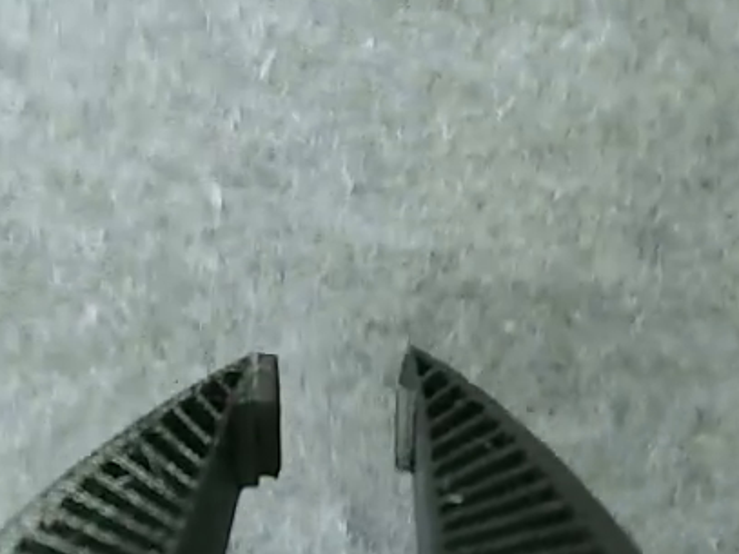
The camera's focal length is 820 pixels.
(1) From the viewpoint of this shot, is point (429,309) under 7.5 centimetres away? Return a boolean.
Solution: false
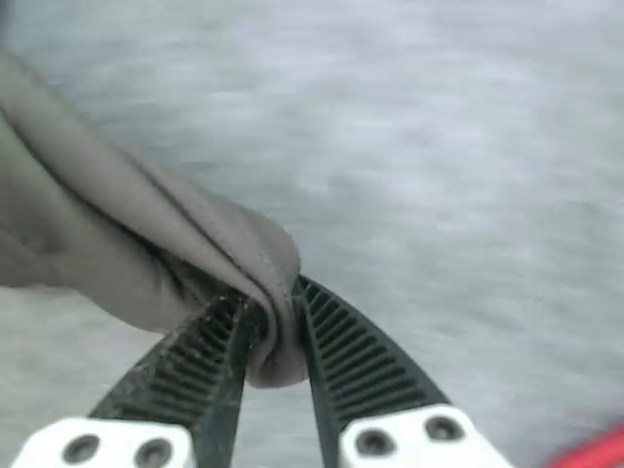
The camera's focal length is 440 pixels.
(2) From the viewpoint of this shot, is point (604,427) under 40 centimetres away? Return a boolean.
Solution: true
